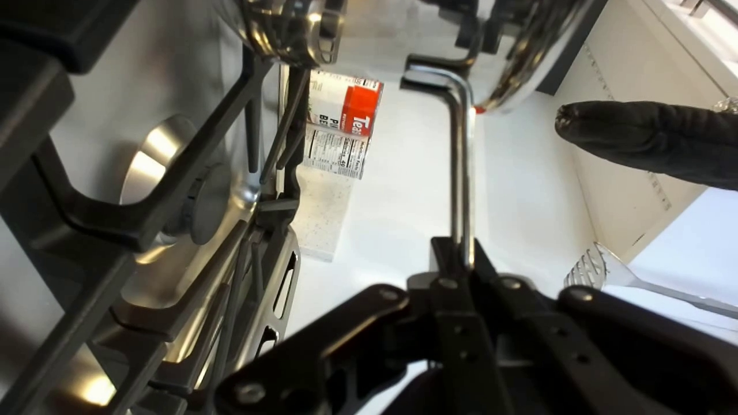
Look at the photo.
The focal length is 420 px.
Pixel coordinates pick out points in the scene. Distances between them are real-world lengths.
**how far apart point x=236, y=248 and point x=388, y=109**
0.579 m

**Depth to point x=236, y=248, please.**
0.334 m

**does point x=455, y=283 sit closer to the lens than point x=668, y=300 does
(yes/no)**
yes

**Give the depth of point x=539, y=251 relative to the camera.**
0.674 m

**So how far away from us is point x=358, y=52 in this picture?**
0.126 m

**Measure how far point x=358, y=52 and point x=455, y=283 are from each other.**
0.074 m

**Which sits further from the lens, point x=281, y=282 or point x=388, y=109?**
point x=388, y=109

